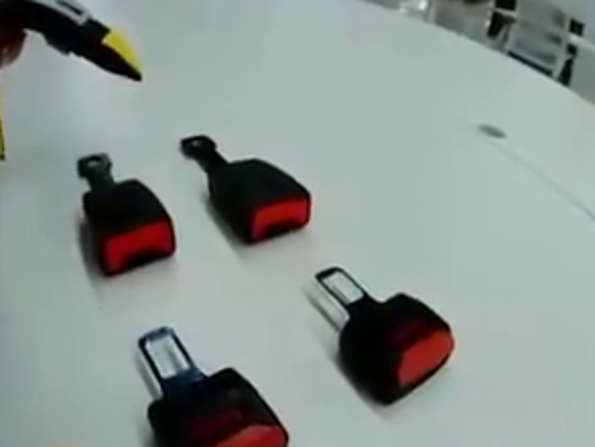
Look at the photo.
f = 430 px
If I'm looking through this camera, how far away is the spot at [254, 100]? 49.6 centimetres
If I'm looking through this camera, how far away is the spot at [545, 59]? 258.4 centimetres
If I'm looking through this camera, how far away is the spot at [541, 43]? 257.5 centimetres
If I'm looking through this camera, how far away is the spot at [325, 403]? 20.6 centimetres
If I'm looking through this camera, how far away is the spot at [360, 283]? 27.7 centimetres
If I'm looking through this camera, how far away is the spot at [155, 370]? 20.0 centimetres
